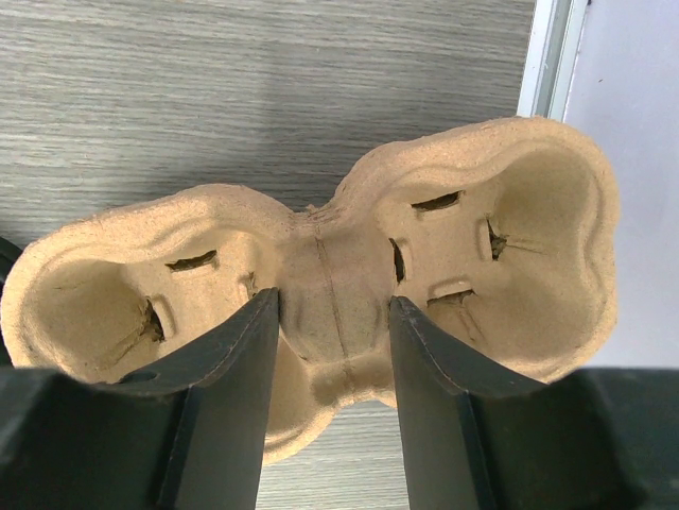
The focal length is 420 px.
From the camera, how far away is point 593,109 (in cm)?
21.8

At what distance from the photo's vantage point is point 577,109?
0.751 feet

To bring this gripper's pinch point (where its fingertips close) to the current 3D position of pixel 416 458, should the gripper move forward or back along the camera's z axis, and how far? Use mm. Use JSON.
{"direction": "back", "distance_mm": 53}

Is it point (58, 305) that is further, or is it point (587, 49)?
point (587, 49)

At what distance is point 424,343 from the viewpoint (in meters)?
0.10

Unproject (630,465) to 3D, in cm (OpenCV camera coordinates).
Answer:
(2.2, 1.6, 3.2)

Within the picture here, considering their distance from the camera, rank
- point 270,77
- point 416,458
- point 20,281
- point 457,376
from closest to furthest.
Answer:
point 457,376 < point 416,458 < point 20,281 < point 270,77

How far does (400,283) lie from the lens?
0.18 m

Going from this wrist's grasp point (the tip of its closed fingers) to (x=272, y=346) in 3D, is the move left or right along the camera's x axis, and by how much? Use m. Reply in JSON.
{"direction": "left", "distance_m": 0.019}

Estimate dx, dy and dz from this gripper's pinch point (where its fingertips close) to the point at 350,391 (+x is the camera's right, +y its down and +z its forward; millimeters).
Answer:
(6, 33, 4)

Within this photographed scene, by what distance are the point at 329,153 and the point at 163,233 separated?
86 mm

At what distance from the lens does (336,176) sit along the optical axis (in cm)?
19.1

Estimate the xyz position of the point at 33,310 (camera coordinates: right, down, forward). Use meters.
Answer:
(-0.101, 0.018, 0.135)

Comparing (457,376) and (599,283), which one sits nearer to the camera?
(457,376)

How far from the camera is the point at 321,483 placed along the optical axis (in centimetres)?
24.3

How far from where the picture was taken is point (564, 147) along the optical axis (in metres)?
0.13

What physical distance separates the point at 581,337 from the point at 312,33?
159 millimetres

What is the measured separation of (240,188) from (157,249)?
33 mm

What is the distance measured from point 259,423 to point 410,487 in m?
0.04

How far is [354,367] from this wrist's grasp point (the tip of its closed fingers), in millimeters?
25

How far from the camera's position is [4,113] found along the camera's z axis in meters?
0.17

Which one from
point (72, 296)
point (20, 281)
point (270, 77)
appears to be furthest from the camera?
point (270, 77)

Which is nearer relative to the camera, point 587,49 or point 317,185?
point 317,185

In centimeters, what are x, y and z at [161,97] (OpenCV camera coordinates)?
(-7.5, -6.5, 17.1)

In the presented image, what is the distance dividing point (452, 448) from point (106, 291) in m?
0.14

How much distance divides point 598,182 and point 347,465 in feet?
0.65

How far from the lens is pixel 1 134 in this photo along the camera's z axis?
0.17 m
